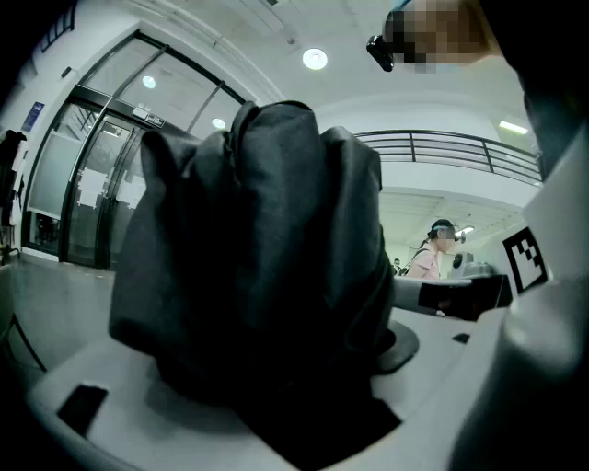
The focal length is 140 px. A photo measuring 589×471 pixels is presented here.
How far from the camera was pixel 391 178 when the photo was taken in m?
1.867

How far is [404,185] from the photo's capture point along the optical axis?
1739 millimetres

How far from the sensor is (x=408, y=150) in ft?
5.841
